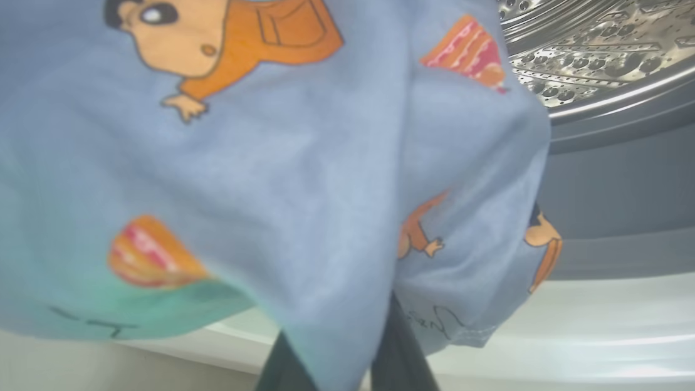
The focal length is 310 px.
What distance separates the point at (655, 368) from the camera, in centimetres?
around 12.9 centimetres

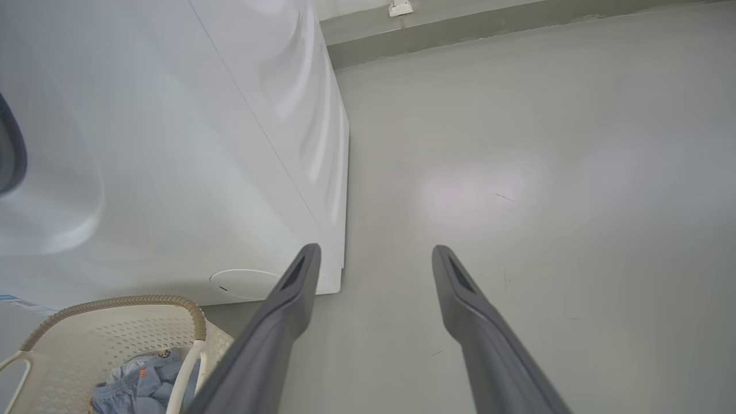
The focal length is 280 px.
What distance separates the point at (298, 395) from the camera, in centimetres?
around 35.0 centimetres

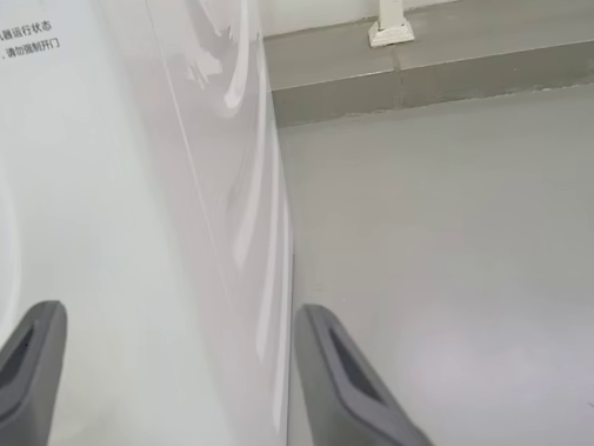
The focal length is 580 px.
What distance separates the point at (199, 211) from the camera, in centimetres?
around 28.8 centimetres

